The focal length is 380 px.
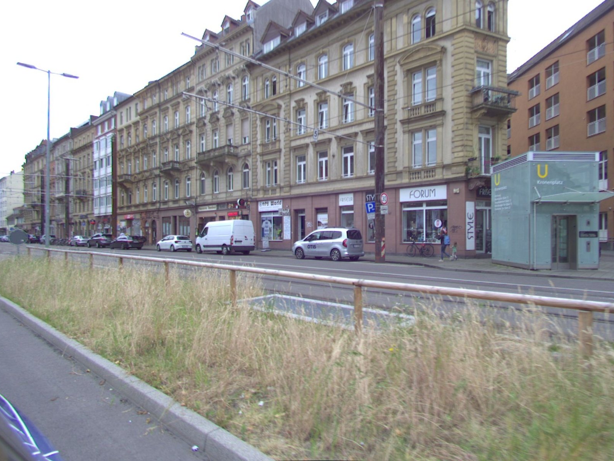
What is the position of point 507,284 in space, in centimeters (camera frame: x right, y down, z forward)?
(549, 143, 1028)

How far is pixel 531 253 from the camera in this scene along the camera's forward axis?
14362mm

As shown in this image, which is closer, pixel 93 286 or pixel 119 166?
pixel 93 286

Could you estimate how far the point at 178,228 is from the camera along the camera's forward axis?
42452 mm

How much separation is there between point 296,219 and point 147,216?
2575 cm

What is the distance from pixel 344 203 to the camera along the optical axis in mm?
25808

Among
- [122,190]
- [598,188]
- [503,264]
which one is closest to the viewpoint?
[598,188]

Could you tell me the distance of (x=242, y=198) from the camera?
34.2 m

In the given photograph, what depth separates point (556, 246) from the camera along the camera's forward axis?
584 inches

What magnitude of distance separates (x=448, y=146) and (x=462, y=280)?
11.4 m

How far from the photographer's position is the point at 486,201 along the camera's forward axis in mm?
21644

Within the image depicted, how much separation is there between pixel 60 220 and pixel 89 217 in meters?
15.1

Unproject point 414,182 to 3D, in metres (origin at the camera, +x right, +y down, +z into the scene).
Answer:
(6.23, -2.70, 21.92)

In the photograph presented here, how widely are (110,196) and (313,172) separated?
39.2 meters

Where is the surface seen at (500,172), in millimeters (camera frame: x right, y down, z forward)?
(8654, -2533, 16756)

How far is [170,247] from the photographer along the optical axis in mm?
33448

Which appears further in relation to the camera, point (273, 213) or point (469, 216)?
point (273, 213)

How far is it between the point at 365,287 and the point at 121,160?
171ft

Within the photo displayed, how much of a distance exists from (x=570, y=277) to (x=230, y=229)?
2041 cm

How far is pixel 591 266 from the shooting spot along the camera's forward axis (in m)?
14.5

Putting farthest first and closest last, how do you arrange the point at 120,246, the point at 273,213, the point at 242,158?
the point at 120,246, the point at 242,158, the point at 273,213

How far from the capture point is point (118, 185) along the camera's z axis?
5212cm
